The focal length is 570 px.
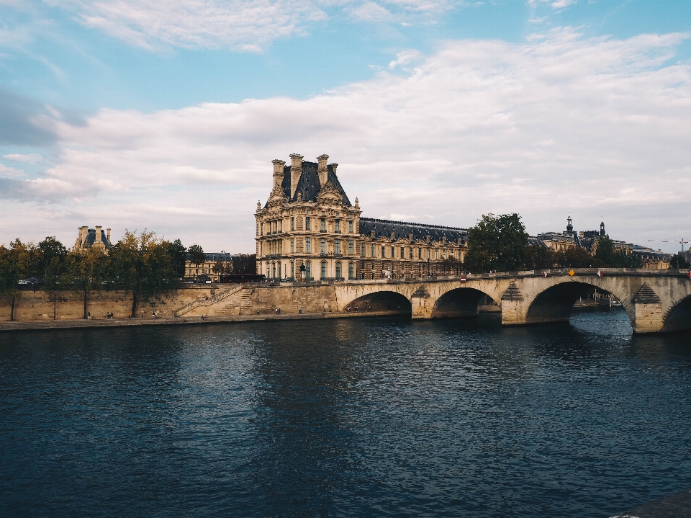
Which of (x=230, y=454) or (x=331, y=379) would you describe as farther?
(x=331, y=379)

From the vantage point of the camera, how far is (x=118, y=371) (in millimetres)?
46969

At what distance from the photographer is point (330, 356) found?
5469cm

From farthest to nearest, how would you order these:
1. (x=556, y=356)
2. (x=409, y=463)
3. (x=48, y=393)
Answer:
(x=556, y=356)
(x=48, y=393)
(x=409, y=463)

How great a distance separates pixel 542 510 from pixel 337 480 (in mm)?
8194

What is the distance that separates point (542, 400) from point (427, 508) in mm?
18358

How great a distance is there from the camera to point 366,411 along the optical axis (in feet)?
113

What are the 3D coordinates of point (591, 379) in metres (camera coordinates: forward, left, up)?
(42.53, -18.40, -9.00)

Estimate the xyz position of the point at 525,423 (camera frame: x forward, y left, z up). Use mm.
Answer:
(31203, -9902, -9052)

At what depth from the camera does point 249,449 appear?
27.6 meters

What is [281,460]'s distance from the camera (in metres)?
26.3

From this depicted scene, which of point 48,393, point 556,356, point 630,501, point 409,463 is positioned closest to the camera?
point 630,501

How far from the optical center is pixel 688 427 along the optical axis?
30078 millimetres

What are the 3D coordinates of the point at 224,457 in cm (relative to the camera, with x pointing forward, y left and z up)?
(2647, 565, -925)

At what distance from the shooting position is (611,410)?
110 feet

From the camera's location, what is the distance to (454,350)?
58656 millimetres

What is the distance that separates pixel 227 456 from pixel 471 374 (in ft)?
79.0

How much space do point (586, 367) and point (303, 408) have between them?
1024 inches

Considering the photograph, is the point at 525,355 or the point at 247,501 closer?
the point at 247,501

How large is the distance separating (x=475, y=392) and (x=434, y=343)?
83.8 feet

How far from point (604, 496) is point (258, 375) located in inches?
1128

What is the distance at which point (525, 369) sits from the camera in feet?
154

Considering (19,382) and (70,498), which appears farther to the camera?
(19,382)
